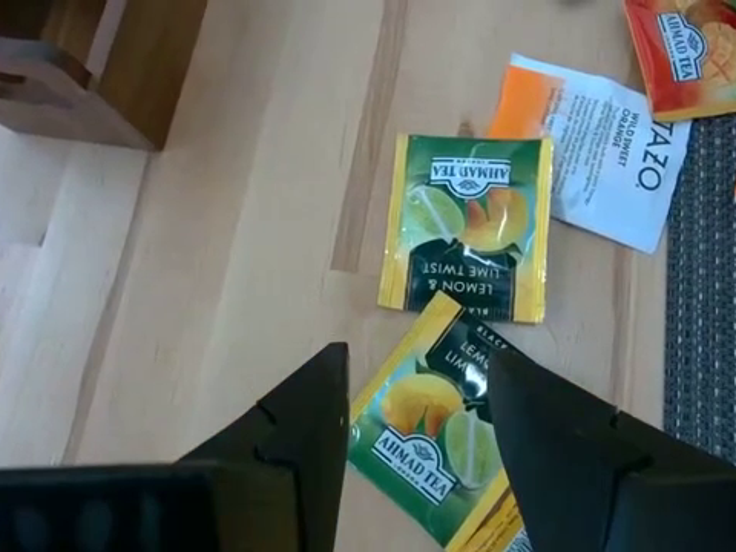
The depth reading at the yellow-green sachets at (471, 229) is 201 mm.
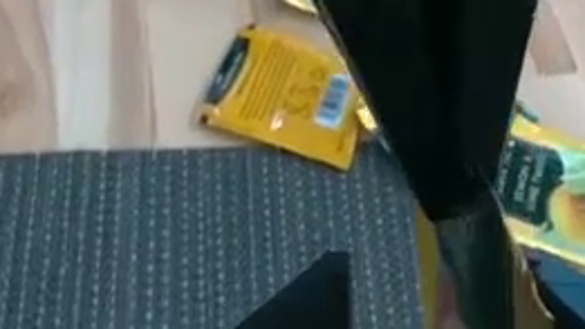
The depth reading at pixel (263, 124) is 349 mm.
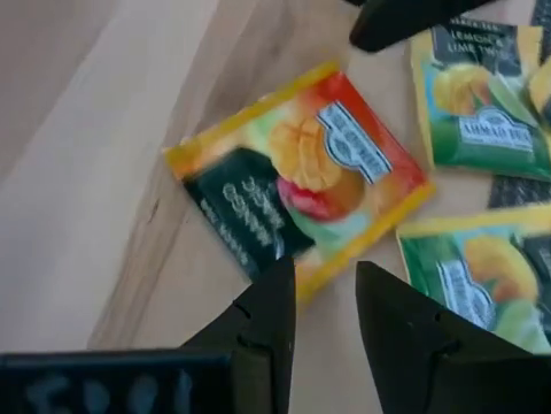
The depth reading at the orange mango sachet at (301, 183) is 129 mm.
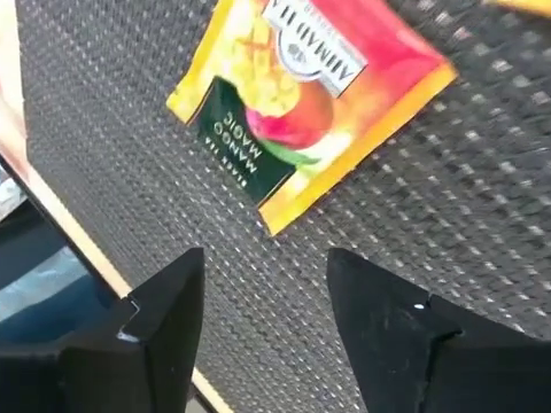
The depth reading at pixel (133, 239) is 226 mm.
